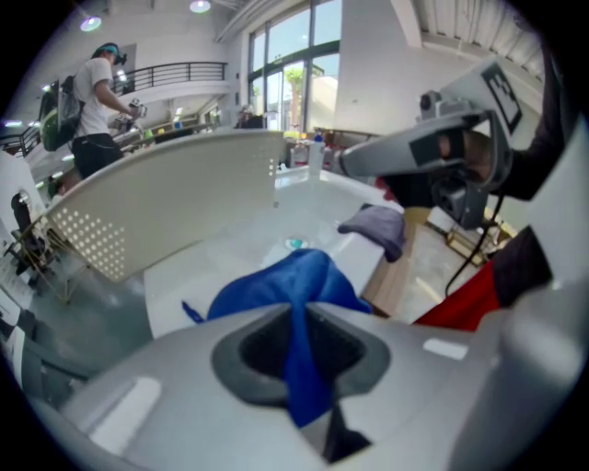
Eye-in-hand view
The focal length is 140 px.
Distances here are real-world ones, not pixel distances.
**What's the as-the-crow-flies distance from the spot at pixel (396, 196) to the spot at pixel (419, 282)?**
Roughly 1366 mm in a straight line.

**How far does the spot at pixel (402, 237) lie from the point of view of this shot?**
Somewhere near 237 mm.

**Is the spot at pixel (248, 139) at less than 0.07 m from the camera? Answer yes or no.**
no

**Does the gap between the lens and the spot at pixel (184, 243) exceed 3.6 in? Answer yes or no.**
yes

